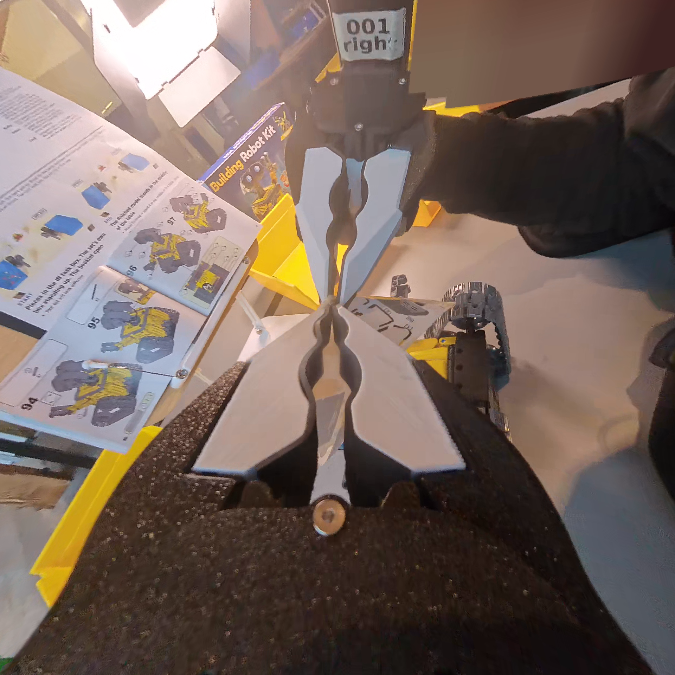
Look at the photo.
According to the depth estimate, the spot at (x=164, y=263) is 36.8 cm from the camera.
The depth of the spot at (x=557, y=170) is 28.6 cm.
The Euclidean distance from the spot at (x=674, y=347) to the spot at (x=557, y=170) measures 19.3 cm.
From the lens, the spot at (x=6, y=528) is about 212.0 cm away.
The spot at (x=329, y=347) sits 14.7 cm from the camera.
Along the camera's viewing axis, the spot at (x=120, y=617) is 4.1 cm out.
